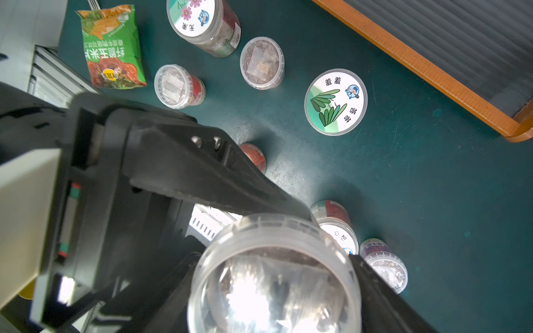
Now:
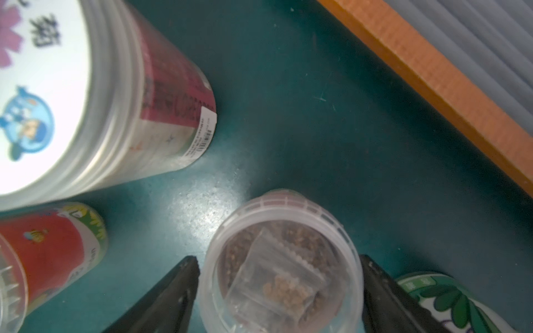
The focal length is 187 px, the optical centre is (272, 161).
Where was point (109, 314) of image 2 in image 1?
[209, 123]
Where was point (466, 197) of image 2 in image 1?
[346, 45]
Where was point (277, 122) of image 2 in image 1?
[264, 27]
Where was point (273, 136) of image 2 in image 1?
[263, 34]
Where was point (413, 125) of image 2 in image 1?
[320, 17]
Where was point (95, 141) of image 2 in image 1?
[215, 22]
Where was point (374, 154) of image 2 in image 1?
[305, 33]
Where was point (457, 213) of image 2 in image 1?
[342, 53]
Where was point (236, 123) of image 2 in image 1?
[248, 32]
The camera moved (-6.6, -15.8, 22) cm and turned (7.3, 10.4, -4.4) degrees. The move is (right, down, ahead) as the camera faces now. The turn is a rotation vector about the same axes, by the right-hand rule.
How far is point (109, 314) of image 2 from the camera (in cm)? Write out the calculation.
Same point in image 1: (209, 123)
Lens distortion: small, but non-square pixels can throw off triangulation
Estimated depth ≈ 15.4 cm
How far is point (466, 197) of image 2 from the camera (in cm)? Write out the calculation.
Same point in image 1: (346, 45)
Lens distortion: small, but non-square pixels can throw off triangulation
Estimated depth ≈ 13.6 cm
